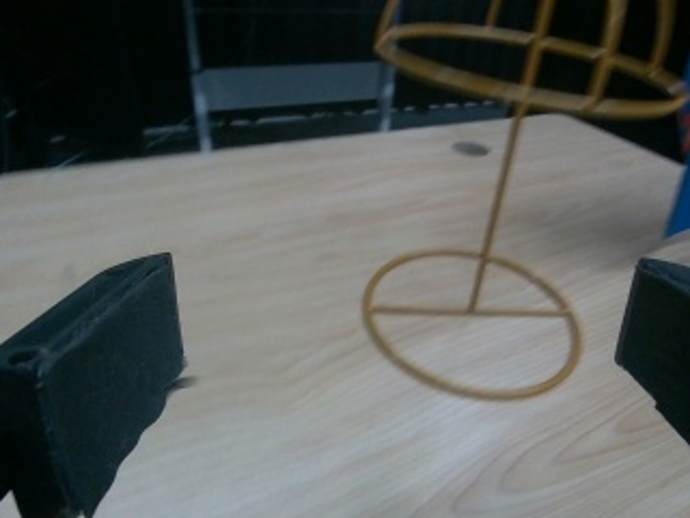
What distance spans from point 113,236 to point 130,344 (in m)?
0.39

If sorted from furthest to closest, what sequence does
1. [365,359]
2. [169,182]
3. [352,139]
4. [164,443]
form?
[352,139] → [169,182] → [365,359] → [164,443]

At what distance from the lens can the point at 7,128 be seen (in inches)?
48.55

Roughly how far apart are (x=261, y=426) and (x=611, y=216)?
16.59 inches

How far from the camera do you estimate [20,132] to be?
162.5 cm

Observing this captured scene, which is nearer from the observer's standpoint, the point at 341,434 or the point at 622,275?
the point at 341,434

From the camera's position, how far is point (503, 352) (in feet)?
1.05

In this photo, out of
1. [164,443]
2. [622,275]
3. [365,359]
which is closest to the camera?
[164,443]

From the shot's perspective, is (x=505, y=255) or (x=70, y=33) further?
(x=70, y=33)

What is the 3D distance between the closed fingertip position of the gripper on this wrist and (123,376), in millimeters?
63

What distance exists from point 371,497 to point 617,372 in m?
0.19

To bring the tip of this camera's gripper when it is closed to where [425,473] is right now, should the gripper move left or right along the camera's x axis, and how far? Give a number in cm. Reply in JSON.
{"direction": "right", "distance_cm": 3.1}

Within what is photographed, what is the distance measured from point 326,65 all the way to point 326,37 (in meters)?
0.26

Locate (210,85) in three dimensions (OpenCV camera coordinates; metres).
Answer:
(-0.487, -0.629, 1.705)

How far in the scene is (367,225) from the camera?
0.45m

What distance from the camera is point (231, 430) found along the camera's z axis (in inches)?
10.38

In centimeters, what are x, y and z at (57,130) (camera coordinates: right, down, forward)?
(-111.9, -49.9, 183.7)

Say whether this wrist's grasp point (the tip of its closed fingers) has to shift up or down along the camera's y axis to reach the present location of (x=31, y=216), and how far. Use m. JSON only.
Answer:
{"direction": "up", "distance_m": 0.047}

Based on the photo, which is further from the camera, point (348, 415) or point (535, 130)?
point (535, 130)

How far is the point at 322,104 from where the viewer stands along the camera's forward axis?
2369 mm

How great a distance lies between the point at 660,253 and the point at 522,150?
0.818 ft

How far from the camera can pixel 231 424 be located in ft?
0.88

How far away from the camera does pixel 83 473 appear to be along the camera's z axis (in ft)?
0.21

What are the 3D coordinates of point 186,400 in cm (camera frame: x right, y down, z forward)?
(-9.4, 8.4, 28.0)

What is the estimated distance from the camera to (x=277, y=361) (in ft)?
1.00

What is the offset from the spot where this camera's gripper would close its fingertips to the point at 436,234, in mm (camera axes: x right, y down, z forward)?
(75, -31, 330)

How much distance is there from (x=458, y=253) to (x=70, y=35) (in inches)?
64.97
